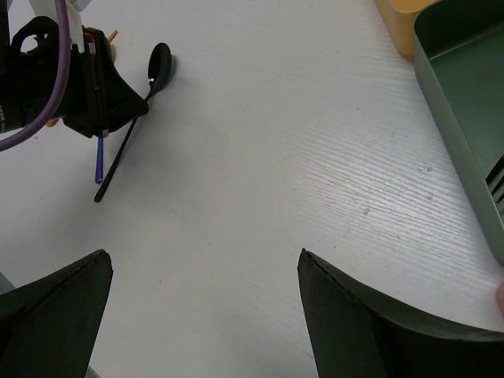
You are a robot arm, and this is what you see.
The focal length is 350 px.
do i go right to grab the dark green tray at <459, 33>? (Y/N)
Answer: Y
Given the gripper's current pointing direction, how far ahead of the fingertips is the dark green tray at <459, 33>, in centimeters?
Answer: 19.7
